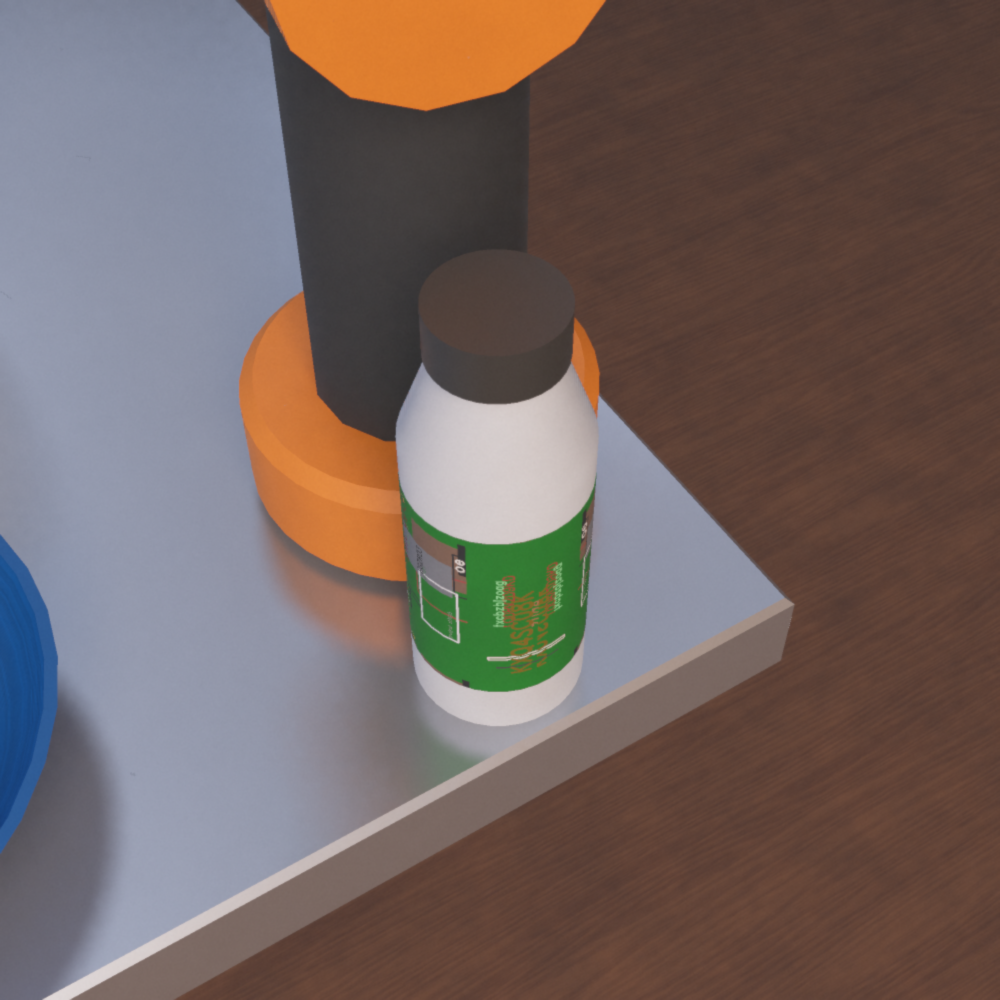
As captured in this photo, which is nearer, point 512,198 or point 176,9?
point 512,198

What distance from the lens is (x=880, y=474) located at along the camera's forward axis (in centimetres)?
153.0

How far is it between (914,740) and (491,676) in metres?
1.06

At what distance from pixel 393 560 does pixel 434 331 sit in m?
0.11

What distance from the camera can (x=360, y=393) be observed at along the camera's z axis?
372mm

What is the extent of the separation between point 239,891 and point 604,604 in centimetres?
11.6

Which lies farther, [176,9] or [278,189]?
[176,9]

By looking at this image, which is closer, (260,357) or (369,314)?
(369,314)

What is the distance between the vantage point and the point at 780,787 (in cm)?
130.2

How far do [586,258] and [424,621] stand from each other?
142.9cm

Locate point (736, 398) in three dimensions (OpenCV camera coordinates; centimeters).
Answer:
(24.8, -10.6, 159.8)

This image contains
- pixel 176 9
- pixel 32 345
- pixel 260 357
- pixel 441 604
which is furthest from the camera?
pixel 176 9

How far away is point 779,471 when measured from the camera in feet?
5.03

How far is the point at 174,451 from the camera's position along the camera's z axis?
1.399 ft

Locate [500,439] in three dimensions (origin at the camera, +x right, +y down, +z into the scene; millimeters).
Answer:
(0, -12, 298)

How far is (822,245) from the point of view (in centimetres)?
175.5

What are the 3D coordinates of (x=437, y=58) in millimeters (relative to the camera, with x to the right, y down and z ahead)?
(-12, -82, 284)

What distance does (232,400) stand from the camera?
1.440ft

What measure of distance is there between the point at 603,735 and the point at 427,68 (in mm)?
176

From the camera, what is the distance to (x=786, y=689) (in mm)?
1366

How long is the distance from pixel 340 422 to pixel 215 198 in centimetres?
14.7

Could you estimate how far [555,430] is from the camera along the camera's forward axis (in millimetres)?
302

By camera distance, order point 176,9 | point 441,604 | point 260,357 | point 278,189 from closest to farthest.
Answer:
1. point 441,604
2. point 260,357
3. point 278,189
4. point 176,9
